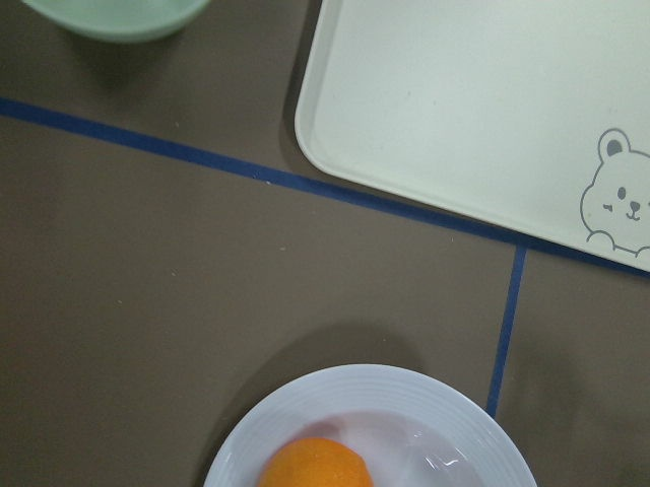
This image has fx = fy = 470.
the spot at pixel (78, 126) or the spot at pixel (427, 203) nearer camera	the spot at pixel (78, 126)
the spot at pixel (14, 38) or the spot at pixel (489, 81) nearer camera	the spot at pixel (14, 38)
the spot at pixel (168, 142) range from camera	30.3cm
